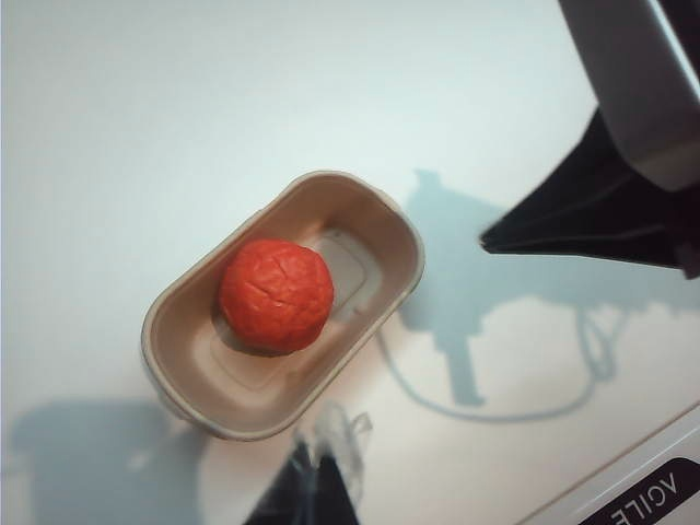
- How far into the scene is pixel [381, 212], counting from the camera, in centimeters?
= 35.7
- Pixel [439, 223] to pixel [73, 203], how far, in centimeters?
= 27.9
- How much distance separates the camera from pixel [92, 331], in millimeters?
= 341
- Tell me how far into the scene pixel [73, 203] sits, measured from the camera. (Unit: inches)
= 14.5
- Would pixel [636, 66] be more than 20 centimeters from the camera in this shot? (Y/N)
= N.
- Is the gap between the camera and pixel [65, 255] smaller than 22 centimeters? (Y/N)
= N.
